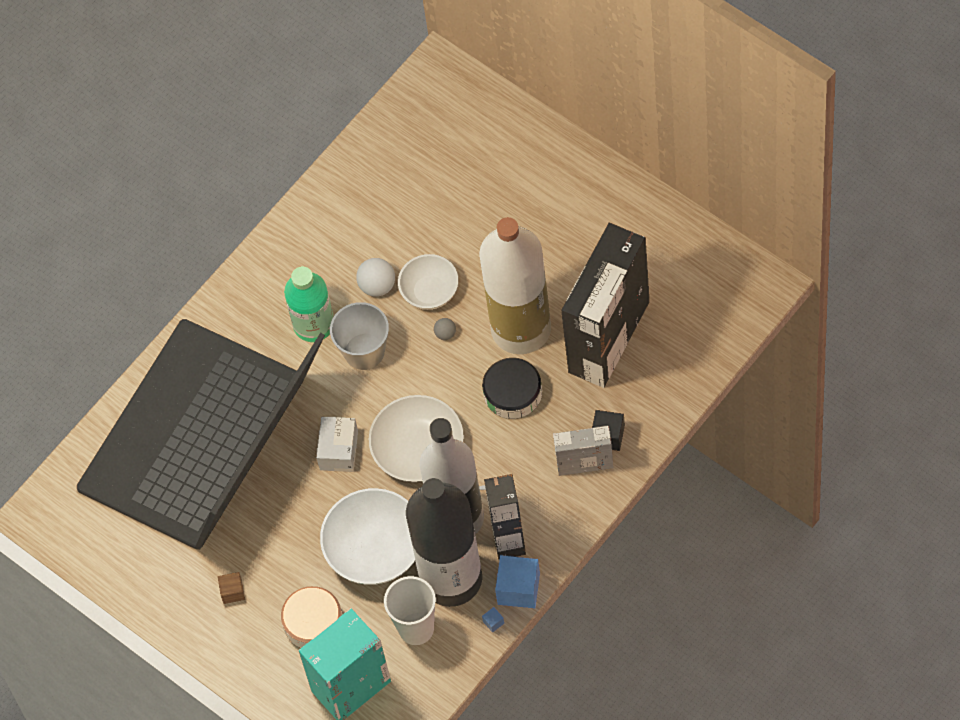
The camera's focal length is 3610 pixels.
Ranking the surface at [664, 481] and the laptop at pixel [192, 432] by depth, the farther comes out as the surface at [664, 481].
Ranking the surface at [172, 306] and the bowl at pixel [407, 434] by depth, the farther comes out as the surface at [172, 306].
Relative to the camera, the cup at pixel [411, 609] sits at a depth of 17 ft.
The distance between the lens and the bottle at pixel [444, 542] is 16 ft.
